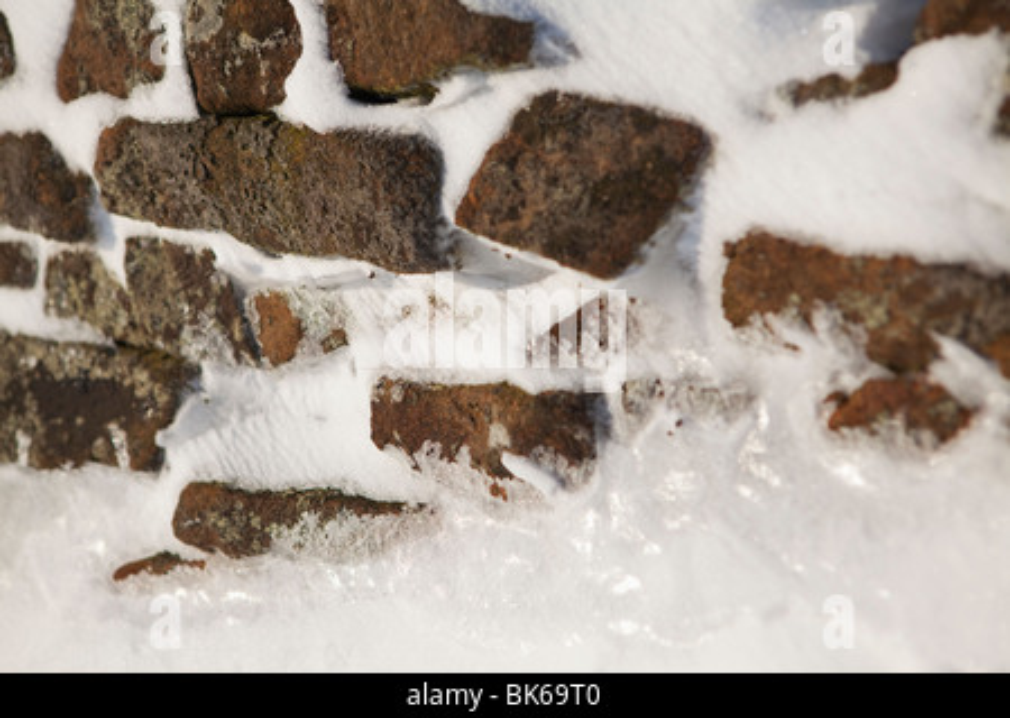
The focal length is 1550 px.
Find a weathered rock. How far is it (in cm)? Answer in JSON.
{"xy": [283, 185], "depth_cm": 152.0}
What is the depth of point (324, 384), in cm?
161.9
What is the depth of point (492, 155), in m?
1.399
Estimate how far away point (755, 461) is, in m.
1.362
